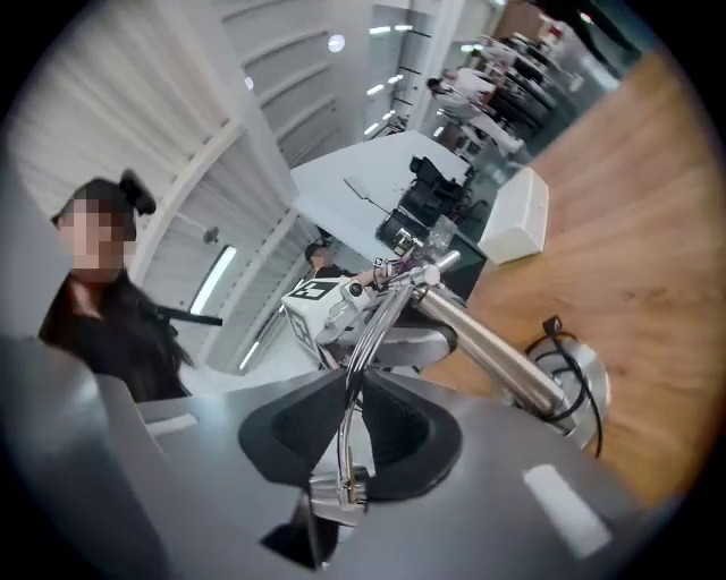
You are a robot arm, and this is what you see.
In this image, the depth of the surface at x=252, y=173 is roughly 170.5 cm.
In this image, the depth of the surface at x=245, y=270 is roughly 277.9 cm.
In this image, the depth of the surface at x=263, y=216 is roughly 241.1 cm.
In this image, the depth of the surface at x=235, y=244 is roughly 219.7 cm.
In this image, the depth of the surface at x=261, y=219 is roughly 239.8 cm.
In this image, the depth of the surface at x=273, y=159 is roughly 159.8 cm.
